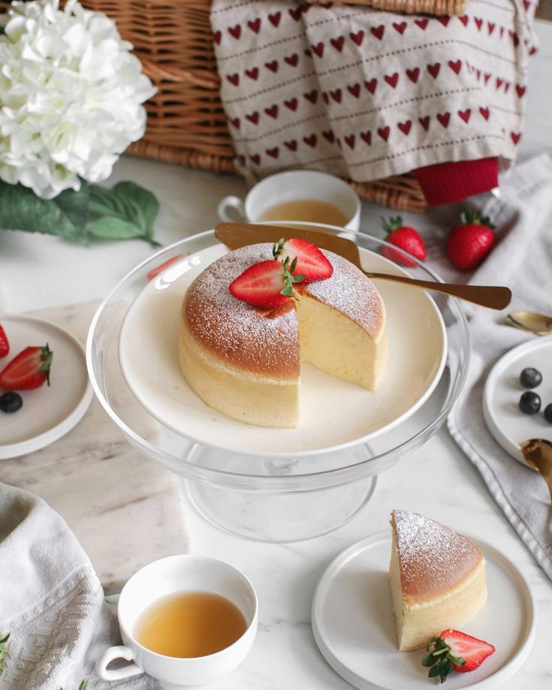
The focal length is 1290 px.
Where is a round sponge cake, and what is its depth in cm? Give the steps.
Pixel: (278, 338)
Edge pixels: (180, 352), (384, 322)
Size in pixels = √((384 - 180)² + (352 - 322)²) = 206 px
Real size ≈ 13.9 cm
Depth = focal length · real size / size in pixels = 1290 · 13.9 / 206 = 87.0 cm
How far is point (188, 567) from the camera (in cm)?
88.7
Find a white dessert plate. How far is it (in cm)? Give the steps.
Pixel: (319, 388)
Edge pixels: (121, 363), (438, 377)
Size in pixels = √((438 - 121)² + (377 - 363)²) = 317 px
Real size ≈ 21.8 cm
Depth = focal length · real size / size in pixels = 1290 · 21.8 / 317 = 88.7 cm
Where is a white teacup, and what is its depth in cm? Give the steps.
Pixel: (294, 193)
Edge pixels: (219, 203), (357, 196)
Size in pixels = √((357 - 219)² + (203 - 196)²) = 138 px
Real size ≈ 12.8 cm
Depth = focal length · real size / size in pixels = 1290 · 12.8 / 138 = 119.7 cm
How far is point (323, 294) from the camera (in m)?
0.872
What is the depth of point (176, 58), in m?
1.217
